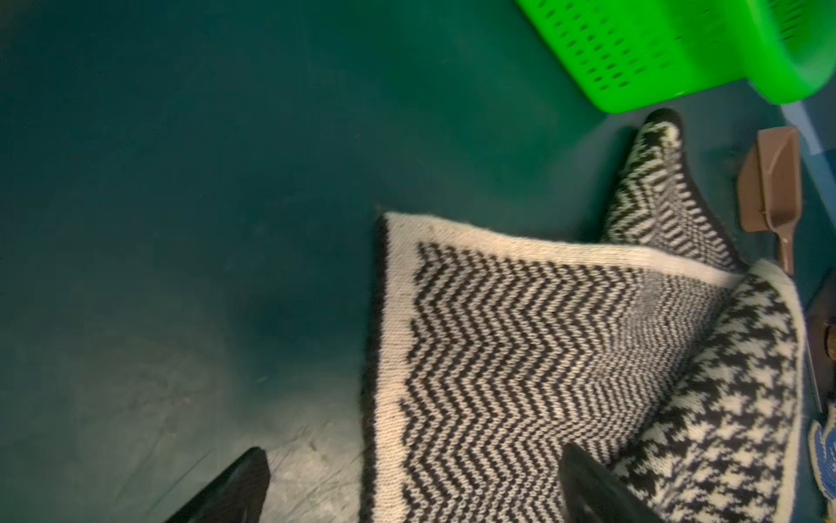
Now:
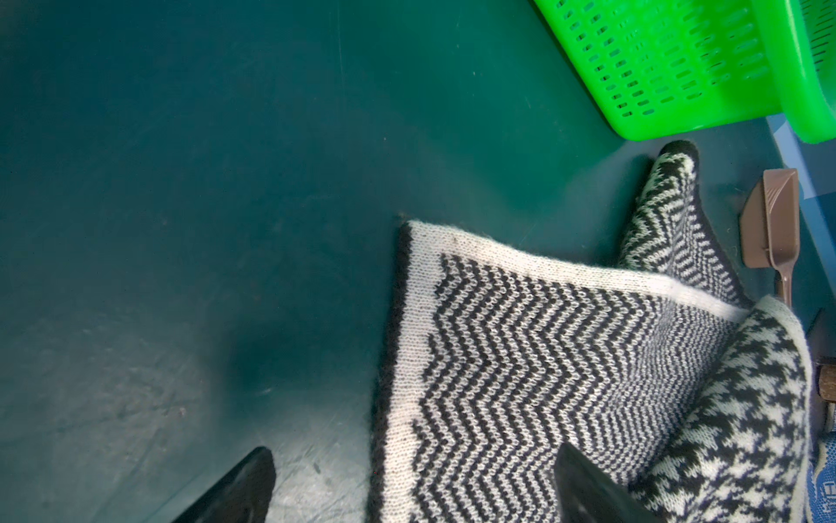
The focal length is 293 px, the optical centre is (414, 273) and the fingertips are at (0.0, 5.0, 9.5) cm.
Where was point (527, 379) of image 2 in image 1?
[510, 356]
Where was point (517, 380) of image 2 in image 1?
[501, 357]
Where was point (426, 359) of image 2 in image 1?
[410, 343]
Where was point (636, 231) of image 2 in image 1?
[618, 205]
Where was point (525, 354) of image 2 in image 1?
[507, 332]
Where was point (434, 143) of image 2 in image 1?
[407, 136]
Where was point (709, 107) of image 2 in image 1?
[685, 74]
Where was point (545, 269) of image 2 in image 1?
[524, 249]
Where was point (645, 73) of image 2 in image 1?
[616, 45]
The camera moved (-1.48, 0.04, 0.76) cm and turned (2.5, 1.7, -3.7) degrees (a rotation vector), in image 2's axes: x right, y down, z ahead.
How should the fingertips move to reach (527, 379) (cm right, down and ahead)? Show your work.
Match in image 1: (510, 356)
Lens distortion: small
Corrected for the turn = (510, 356) rotated by (-2.5, -1.7, 3.7) degrees = (496, 375)
Shift in x = 496 − 527 = -31 px
Pixels from centre = 496 − 414 = 82 px
Depth = (focal length × move right − pixels from centre × move ahead) ÷ shift = (293 × (-1.48) − 82 × 0.76) ÷ (-31) = (-433.64 − 62.32) ÷ (-31) = -495.96 ÷ (-31) = 16.0 cm
Right of the camera ≈ 6.2 cm
Down from the camera ≈ 5.4 cm
Offset = (right, down, depth) − fingertips = (6.2, 5.4, 16.0) − (0.0, 5.0, 9.5) = (6.2, 0.4, 6.5) cm
Would the fingertips close on that exact spot? no
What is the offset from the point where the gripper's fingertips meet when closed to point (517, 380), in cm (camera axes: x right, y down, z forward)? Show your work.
Match in image 1: (501, 357)
Lens distortion: small
Corrected for the turn = (501, 357) rotated by (-2.5, -1.7, 3.7) degrees = (487, 375)
Shift in x = 487 − 517 = -30 px
Pixels from centre = 487 − 414 = 73 px
Depth = (focal length × move right − pixels from centre × move ahead) ÷ shift = (293 × (-1.48) − 73 × 0.76) ÷ (-30) = (-433.64 − 55.48) ÷ (-30) = -489.12 ÷ (-30) = 16.3 cm
Right of the camera ≈ 5.8 cm
Down from the camera ≈ 5.6 cm
Offset = (right, down, depth) − fingertips = (5.8, 5.6, 16.3) − (0.0, 5.0, 9.5) = (5.8, 0.6, 6.8) cm
Would the fingertips close on that exact spot? no
